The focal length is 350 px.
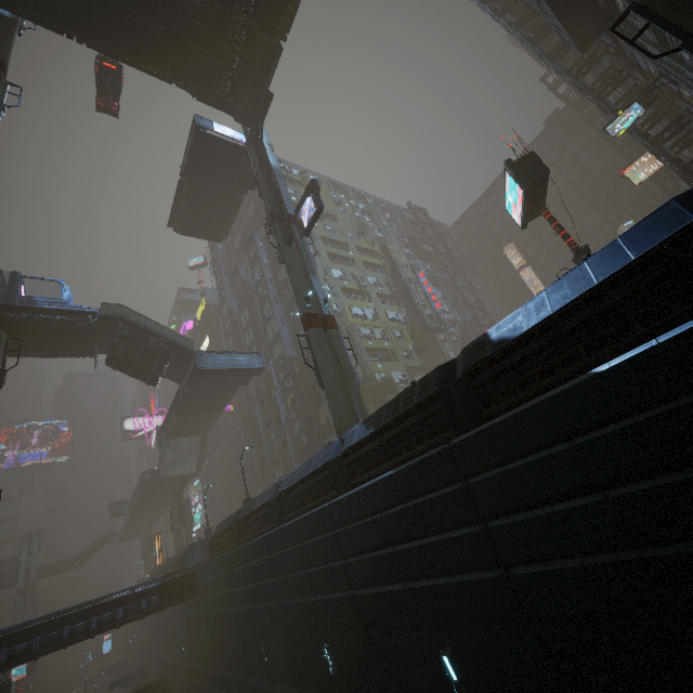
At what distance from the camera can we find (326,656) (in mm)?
12516

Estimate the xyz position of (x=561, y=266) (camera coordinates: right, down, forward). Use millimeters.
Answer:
(37083, -13731, 59781)

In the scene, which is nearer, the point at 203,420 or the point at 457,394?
the point at 457,394

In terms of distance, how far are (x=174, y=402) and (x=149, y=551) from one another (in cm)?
4455

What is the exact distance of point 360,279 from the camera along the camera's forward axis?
46344 millimetres

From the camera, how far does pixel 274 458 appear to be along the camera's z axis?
1483 inches

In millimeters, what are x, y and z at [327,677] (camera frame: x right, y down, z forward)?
(-687, 11993, 12562)

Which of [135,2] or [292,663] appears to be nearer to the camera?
[292,663]

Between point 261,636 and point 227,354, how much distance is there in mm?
19747

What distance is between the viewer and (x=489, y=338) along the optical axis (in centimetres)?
872

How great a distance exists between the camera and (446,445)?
8781 millimetres

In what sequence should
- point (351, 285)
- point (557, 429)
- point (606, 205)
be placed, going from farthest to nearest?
point (606, 205), point (351, 285), point (557, 429)

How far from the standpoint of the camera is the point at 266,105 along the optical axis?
26.3m

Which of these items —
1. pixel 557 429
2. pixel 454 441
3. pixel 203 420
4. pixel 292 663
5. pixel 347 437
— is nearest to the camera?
pixel 557 429

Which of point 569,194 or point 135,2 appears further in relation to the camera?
point 569,194

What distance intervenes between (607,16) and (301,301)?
25.4m

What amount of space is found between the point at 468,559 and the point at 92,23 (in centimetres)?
3295

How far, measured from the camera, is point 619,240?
677cm

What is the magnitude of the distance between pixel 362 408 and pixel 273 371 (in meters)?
21.1

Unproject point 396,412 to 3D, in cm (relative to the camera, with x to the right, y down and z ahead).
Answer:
(157, 205, 1083)

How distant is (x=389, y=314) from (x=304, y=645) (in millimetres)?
36459

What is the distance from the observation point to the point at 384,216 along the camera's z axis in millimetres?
62469

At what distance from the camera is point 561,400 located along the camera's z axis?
21.7ft
